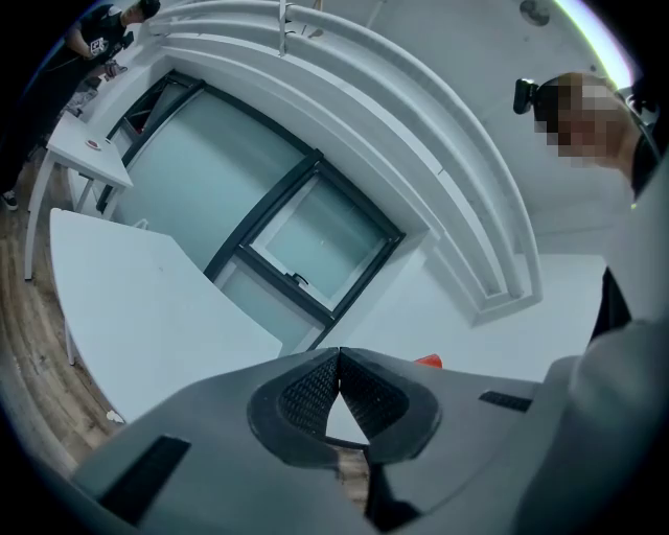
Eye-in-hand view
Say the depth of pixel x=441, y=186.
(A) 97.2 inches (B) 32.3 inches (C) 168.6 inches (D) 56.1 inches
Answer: (B) 32.3 inches
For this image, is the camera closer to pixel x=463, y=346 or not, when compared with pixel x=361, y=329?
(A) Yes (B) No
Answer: (B) No
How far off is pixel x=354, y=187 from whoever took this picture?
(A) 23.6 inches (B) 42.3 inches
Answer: (B) 42.3 inches
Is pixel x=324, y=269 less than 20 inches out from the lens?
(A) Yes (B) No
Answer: (B) No
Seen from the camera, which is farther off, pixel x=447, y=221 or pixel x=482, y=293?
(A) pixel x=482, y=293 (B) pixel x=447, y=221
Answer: (A) pixel x=482, y=293
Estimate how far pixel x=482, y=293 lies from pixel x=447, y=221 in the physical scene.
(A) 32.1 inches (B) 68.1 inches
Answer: (A) 32.1 inches
